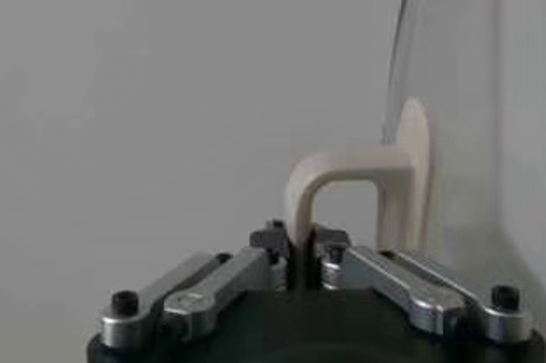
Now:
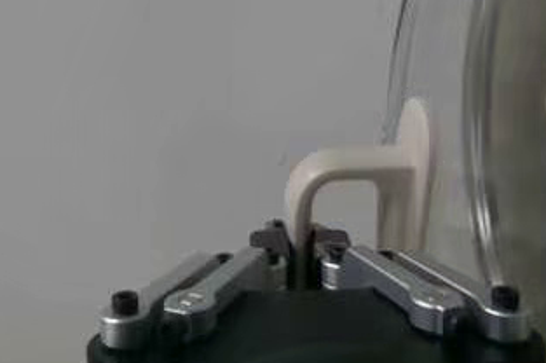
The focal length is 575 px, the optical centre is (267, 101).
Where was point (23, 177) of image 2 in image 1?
out of view
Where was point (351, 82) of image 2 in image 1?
out of view
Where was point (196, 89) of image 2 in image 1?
out of view
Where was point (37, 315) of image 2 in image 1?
out of view
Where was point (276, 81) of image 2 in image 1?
out of view
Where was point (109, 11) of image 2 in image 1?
out of view
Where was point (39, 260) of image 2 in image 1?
out of view
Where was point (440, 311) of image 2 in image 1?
on the gripper
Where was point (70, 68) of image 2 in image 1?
out of view
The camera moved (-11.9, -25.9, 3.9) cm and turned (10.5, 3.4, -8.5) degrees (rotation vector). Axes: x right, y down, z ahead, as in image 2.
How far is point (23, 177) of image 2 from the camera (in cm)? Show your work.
Match in image 1: out of view, so can't triangulate
Depth by eye ≈ 55.9 cm
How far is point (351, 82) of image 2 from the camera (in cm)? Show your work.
Match in image 1: out of view, so can't triangulate
Depth by eye ≈ 55.6 cm
